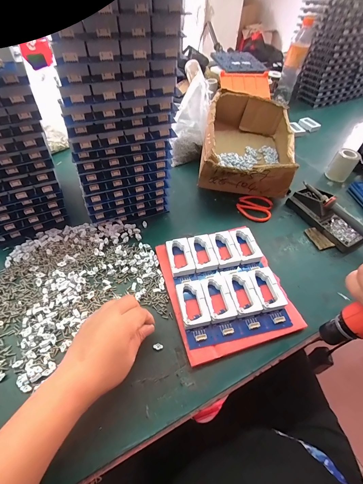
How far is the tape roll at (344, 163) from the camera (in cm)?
58.4
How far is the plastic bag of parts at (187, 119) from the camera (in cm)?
61.1
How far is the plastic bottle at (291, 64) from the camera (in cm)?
83.8
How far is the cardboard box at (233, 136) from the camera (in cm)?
57.0
